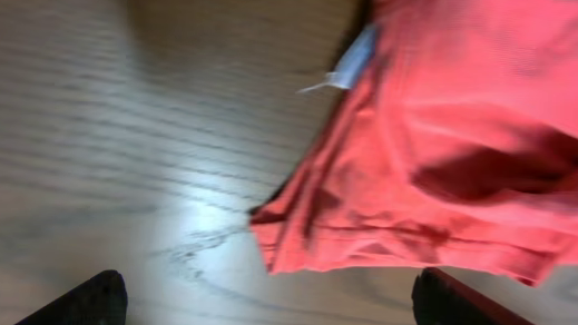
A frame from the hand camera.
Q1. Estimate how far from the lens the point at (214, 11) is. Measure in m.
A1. 0.145 m

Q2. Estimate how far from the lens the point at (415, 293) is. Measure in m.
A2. 0.097 m

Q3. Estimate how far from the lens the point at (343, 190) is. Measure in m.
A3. 0.192 m

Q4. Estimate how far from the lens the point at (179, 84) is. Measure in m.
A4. 0.155 m

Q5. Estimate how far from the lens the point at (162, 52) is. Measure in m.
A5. 0.147 m

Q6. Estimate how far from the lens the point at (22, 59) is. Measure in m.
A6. 0.135 m

